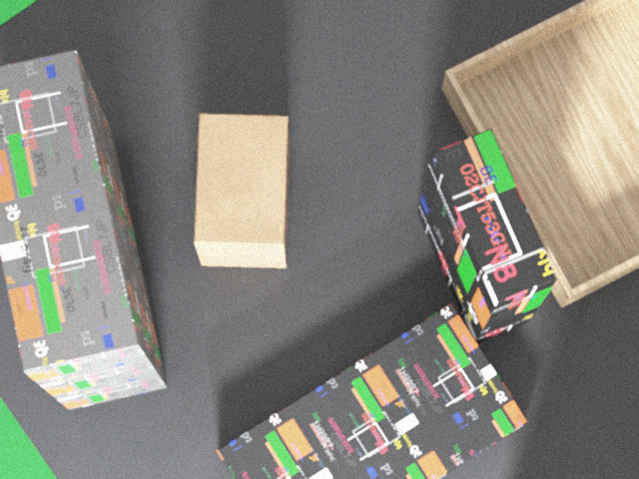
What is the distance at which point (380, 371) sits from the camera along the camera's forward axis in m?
1.336

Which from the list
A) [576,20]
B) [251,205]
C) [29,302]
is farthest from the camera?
[576,20]

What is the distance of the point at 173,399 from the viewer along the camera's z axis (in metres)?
1.368

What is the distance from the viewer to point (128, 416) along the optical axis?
1366 millimetres

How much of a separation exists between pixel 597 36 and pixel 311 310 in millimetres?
267

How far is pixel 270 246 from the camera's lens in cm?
130.6

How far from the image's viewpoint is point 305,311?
1378mm

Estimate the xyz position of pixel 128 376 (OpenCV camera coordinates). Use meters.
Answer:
(-0.116, 0.083, 1.274)

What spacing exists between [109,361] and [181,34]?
302 mm

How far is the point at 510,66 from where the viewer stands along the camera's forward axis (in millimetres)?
1404

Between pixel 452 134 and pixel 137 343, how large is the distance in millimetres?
331

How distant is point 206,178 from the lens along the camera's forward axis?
4.286 feet

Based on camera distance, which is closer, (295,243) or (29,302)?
(29,302)

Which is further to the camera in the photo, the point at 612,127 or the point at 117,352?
the point at 612,127

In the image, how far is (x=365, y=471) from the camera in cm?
132.5

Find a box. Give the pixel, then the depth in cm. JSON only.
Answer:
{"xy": [387, 413], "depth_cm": 133.1}

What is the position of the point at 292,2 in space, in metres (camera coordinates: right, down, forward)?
(-0.019, -0.160, 1.416)

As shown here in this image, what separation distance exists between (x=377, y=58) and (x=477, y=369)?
0.226 meters
